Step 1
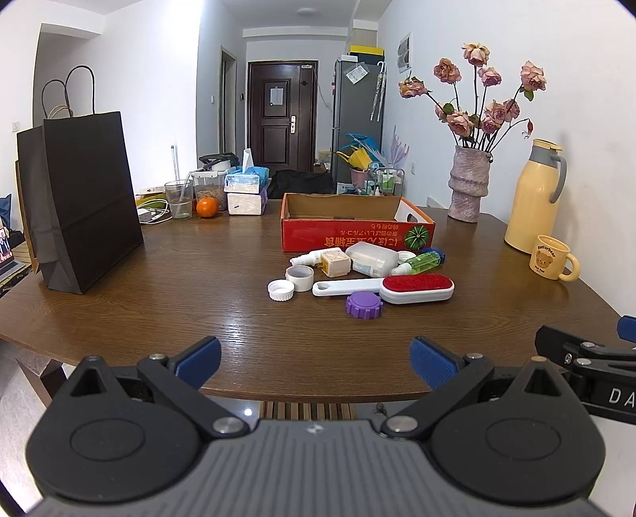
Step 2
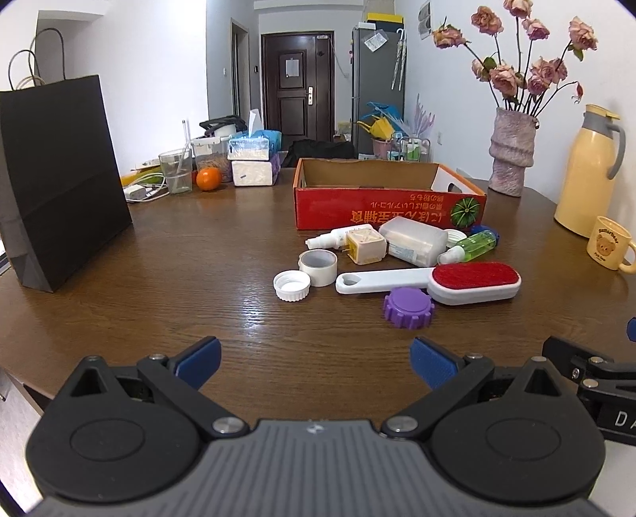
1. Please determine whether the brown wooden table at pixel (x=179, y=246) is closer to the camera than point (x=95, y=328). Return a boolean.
False
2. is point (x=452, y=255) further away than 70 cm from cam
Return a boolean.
False
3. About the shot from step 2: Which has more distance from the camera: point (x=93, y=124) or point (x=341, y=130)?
Point (x=341, y=130).
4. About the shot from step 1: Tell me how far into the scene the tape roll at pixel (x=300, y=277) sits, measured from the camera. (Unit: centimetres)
Around 51.0 cm.
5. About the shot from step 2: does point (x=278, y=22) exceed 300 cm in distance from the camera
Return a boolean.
True
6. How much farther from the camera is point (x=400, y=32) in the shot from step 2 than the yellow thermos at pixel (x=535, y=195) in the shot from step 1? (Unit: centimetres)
174.8 cm.
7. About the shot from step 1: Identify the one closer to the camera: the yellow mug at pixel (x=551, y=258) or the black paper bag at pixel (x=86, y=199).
The black paper bag.
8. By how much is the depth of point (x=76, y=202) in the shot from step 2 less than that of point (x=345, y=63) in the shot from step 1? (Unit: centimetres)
239.4 cm.
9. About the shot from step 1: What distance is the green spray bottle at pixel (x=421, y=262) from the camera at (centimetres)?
Around 53.7 cm.
